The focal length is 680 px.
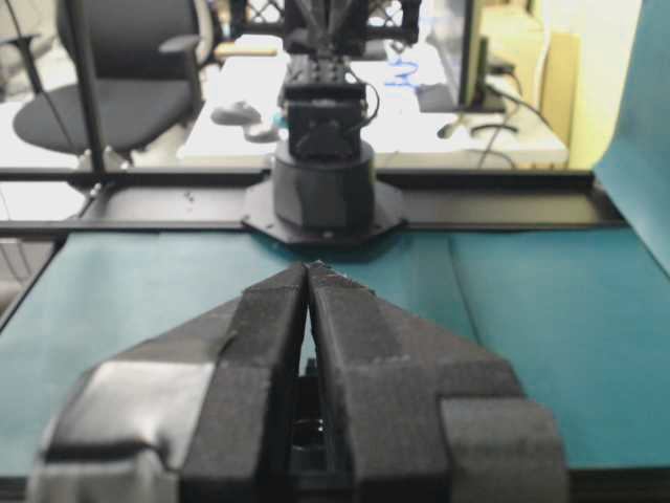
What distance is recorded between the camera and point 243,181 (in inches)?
32.91

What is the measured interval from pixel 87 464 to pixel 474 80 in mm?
1165

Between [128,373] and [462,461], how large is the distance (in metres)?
0.04

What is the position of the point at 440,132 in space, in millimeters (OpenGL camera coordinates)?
(178, 209, -1106)

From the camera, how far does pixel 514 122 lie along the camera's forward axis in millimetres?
1171

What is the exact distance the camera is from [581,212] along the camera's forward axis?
0.76 m

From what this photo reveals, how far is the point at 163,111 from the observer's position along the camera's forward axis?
2000mm

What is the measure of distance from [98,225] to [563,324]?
0.47 m

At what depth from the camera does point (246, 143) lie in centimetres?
106.6

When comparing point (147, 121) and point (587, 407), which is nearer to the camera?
point (587, 407)

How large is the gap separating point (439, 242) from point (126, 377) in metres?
0.62

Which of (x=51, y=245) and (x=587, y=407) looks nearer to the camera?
(x=587, y=407)

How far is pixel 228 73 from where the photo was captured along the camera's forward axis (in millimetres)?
1400

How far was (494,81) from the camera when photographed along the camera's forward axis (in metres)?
1.36

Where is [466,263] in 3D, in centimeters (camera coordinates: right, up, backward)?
(13.0, -0.2, -65.3)

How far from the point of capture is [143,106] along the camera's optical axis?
2029mm

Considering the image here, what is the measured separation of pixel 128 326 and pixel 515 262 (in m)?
0.36

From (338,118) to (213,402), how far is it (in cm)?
56.2

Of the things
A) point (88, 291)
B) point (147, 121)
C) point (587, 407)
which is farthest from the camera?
point (147, 121)

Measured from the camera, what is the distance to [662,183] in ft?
2.16

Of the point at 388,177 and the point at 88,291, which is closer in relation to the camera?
the point at 88,291

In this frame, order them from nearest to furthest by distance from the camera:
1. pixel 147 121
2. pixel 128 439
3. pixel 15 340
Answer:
pixel 128 439 → pixel 15 340 → pixel 147 121

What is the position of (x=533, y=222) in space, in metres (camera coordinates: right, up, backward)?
(0.218, 0.042, -0.732)
